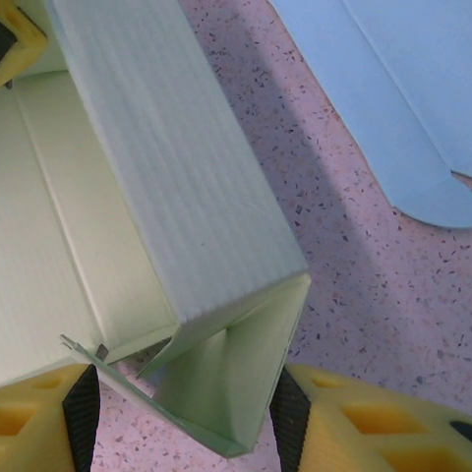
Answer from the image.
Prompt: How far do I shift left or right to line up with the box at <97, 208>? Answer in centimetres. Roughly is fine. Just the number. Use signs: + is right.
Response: -4

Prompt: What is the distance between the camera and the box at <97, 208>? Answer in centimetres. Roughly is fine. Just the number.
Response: 19

